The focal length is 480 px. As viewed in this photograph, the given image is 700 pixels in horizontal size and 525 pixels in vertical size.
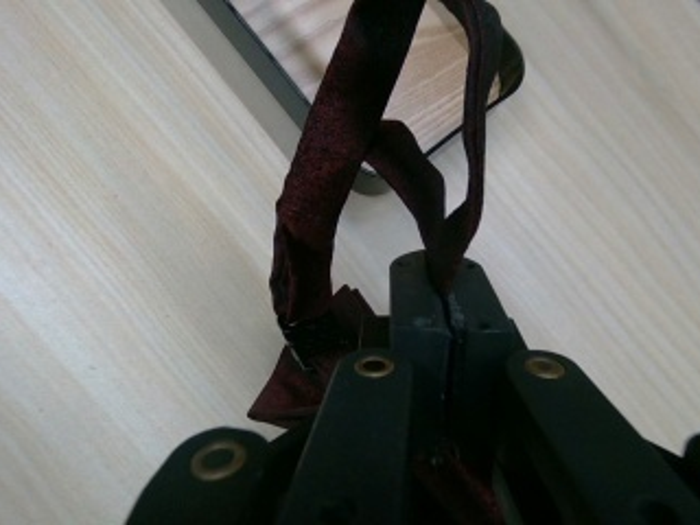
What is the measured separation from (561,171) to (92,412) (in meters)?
0.24

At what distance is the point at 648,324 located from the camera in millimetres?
232

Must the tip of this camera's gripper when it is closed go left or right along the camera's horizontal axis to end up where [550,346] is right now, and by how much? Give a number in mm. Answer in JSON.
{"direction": "right", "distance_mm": 78}

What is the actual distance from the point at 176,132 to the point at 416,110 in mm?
109

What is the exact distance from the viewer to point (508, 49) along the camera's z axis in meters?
0.23

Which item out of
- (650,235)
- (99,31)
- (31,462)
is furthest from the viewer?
(650,235)

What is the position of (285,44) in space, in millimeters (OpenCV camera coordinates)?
(-29, -99, 220)

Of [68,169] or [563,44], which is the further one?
[563,44]

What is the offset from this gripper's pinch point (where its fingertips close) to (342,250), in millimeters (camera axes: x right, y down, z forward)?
(-22, -12, 105)

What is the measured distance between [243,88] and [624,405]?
0.24 metres

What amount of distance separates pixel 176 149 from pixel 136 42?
0.172ft

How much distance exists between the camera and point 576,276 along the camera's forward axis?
230mm

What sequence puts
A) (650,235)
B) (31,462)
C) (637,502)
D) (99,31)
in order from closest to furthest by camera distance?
(637,502) < (31,462) < (99,31) < (650,235)

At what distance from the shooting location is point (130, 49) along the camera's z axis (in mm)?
218

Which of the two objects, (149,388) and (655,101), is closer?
(149,388)

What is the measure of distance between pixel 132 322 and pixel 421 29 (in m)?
0.19

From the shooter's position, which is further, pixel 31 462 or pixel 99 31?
pixel 99 31

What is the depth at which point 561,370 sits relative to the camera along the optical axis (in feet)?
0.23

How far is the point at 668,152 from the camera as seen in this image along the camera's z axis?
250 millimetres

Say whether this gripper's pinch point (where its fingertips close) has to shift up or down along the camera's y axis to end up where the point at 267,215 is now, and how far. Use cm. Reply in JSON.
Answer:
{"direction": "up", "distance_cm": 2.7}

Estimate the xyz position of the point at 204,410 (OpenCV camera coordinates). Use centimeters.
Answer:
(-5.9, 6.0, 19.9)

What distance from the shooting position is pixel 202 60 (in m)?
0.22

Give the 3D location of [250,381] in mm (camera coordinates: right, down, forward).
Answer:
(-41, 50, 203)

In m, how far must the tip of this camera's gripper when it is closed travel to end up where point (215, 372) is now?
0.12

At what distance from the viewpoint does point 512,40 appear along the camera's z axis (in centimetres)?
23.4

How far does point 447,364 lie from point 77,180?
18.9 centimetres

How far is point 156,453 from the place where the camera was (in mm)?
195
